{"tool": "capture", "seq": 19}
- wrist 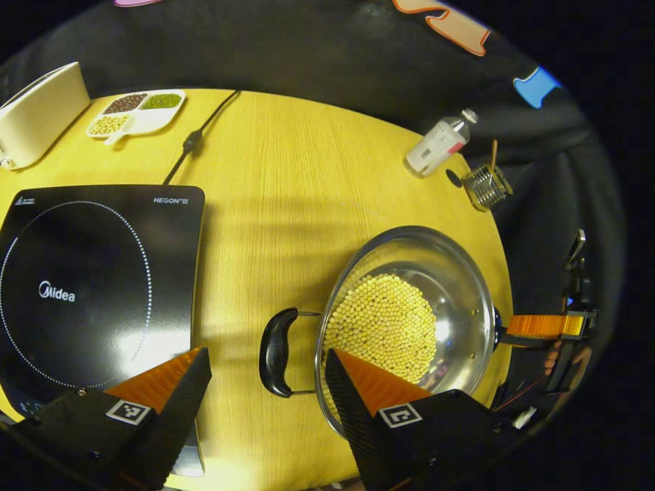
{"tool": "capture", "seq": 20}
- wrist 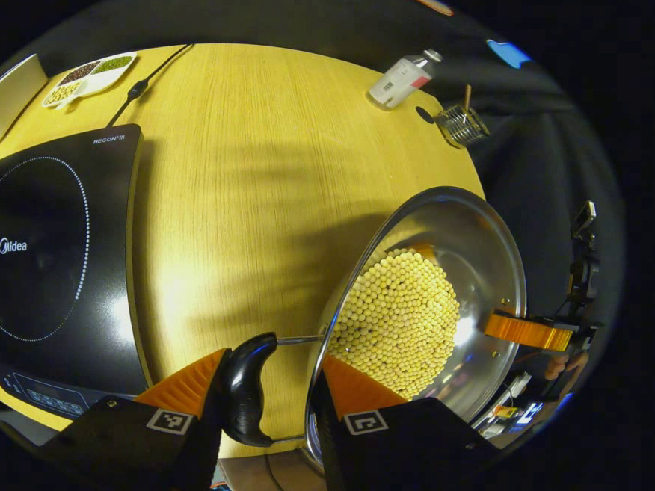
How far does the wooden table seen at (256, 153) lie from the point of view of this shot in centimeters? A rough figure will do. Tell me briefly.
The wooden table seen at (256, 153) sits about 19 centimetres away.
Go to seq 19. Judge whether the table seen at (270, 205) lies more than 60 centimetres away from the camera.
No
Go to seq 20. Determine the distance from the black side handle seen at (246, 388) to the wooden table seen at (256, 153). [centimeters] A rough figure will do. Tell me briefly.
Straight line: 20 centimetres.
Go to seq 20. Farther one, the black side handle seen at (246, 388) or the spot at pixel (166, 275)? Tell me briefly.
It's the spot at pixel (166, 275).
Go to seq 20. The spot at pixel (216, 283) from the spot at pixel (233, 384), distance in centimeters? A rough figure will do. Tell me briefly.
roughly 9 centimetres
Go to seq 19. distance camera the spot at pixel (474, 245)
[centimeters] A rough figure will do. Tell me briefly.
43 centimetres or so.
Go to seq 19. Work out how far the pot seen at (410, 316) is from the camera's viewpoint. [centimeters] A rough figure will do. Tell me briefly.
30 centimetres or so.
